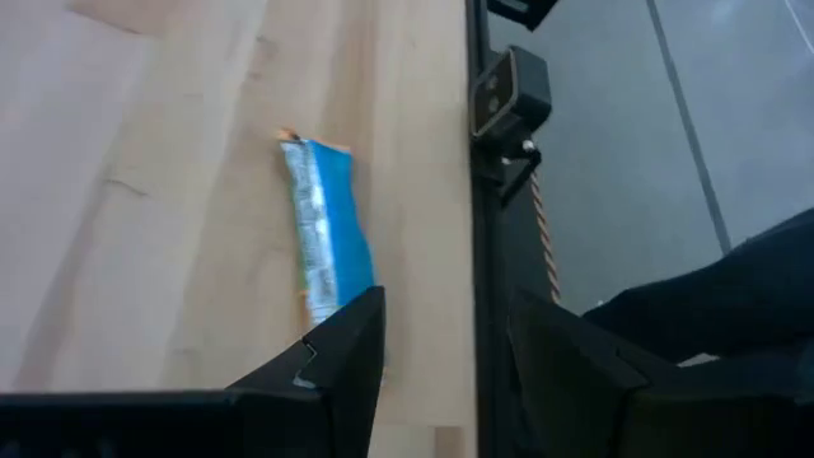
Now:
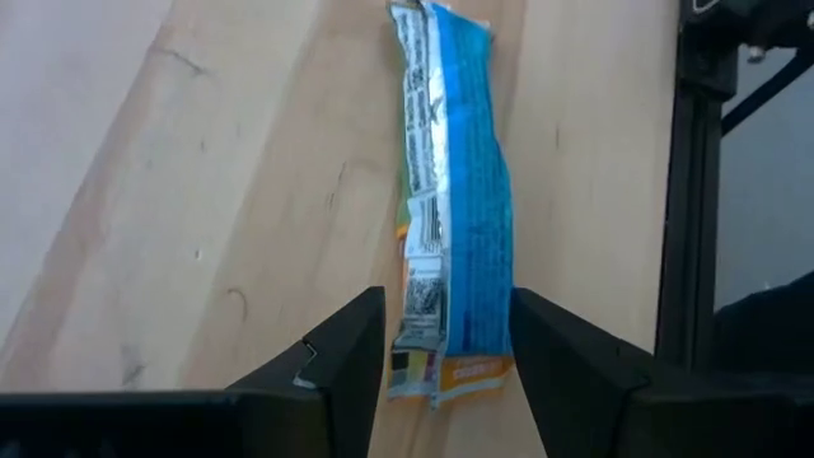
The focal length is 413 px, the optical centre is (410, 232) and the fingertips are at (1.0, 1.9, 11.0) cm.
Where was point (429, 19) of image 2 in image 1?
[309, 152]
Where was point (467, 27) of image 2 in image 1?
[335, 155]
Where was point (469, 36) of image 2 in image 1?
[337, 161]
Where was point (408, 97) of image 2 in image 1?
[299, 204]
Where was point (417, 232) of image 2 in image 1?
[315, 292]
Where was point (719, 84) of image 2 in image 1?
[496, 176]
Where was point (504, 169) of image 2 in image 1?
[367, 247]
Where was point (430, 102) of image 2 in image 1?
[314, 208]
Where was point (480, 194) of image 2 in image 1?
[353, 263]
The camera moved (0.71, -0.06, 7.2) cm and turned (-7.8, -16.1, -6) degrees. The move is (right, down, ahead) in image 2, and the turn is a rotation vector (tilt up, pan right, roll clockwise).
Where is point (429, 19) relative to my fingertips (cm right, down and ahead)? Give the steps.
Match in image 1: (309, 152)
Lens distortion: small
Corrected for the turn = (309, 152) rotated by (7.8, 16.1, 6) degrees = (437, 90)
Shift in y = 90 − 19 = 71 px
Pixels from centre = 90 − 232 = -142 px
Depth = (focal length × move down − pixels from centre × move ahead) ÷ shift = (413 × (-0.06) − (-142) × 7.2) ÷ 71 = (-24.78 − (-1022.4)) ÷ 71 = 997.62 ÷ 71 = 14.1 cm
Right of the camera = (x − centre x) × depth ÷ focal length = (429 − 410) × 14.1 ÷ 413 = 0.6 cm
Down from the camera = (y − centre y) × depth ÷ focal length = (19 − 232) × 14.1 ÷ 413 = -7.3 cm
Offset = (right, down, depth) − fingertips = (0.6, -7.3, 14.1) − (1.0, 1.9, 11.0) = (-0.4, -9.2, 3.1) cm
Between the fingers? no
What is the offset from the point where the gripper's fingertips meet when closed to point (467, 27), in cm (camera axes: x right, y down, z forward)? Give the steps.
Match in image 1: (335, 155)
Lens distortion: small
Corrected for the turn = (335, 155) rotated by (7.8, 16.1, 6) degrees = (463, 94)
Shift in y = 94 − 27 = 67 px
Pixels from centre = 94 − 232 = -138 px
Depth = (focal length × move down − pixels from centre × move ahead) ÷ shift = (413 × (-0.06) − (-138) × 7.2) ÷ 67 = (-24.78 − (-993.6)) ÷ 67 = 968.82 ÷ 67 = 14.5 cm
Right of the camera = (x − centre x) × depth ÷ focal length = (467 − 410) × 14.5 ÷ 413 = 2.0 cm
Down from the camera = (y − centre y) × depth ÷ focal length = (27 − 232) × 14.5 ÷ 413 = -7.2 cm
Offset = (right, down, depth) − fingertips = (2.0, -7.2, 14.5) − (1.0, 1.9, 11.0) = (1.0, -9.1, 3.5) cm
Between the fingers? no
